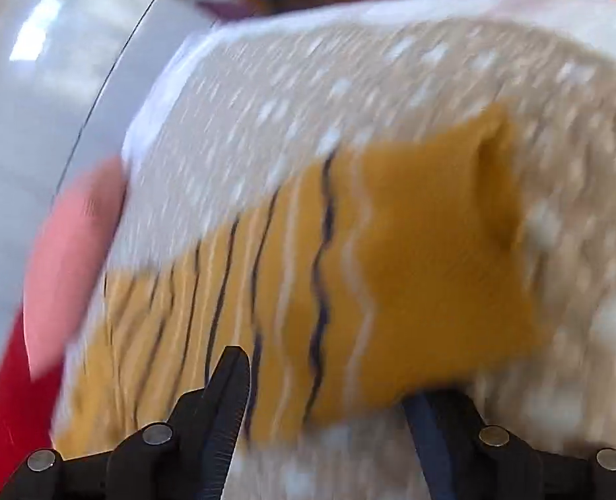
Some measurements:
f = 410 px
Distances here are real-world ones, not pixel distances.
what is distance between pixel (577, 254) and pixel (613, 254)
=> 0.010 metres
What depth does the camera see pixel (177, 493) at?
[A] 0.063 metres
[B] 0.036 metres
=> [A]
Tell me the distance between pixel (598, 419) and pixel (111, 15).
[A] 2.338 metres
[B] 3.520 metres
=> [A]
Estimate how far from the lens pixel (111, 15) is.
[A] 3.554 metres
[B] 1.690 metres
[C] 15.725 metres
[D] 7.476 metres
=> [B]
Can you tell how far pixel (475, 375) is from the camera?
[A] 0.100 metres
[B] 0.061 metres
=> [A]
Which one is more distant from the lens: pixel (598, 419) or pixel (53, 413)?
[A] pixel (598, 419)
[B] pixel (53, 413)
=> [B]
